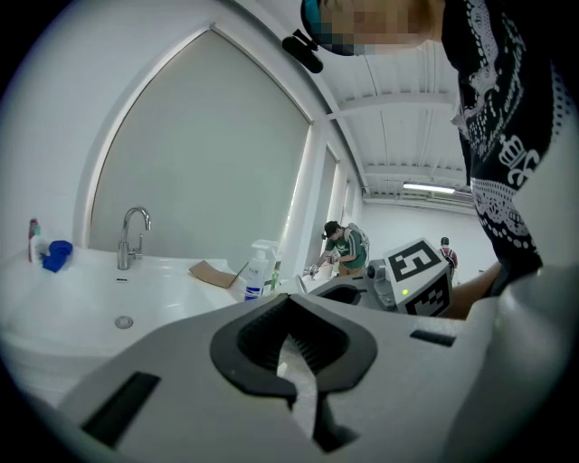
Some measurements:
More than 20 ft between the camera and the point at [365, 155]? (yes/no)
=> no
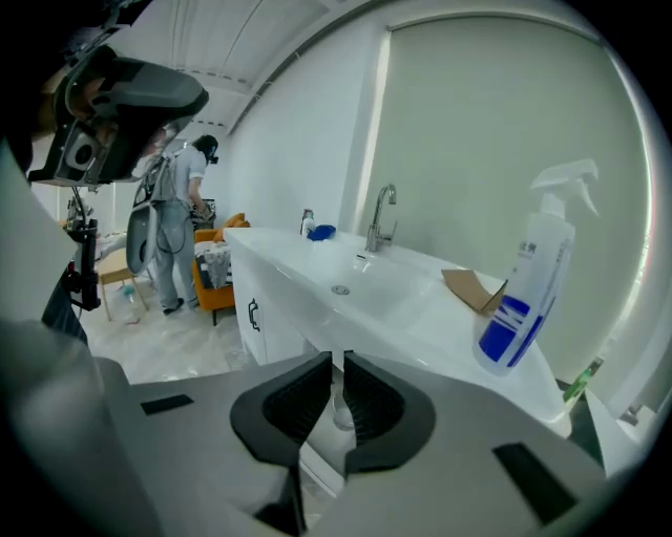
More than 4 ft between the camera and the point at [334, 172]? (yes/no)
=> no
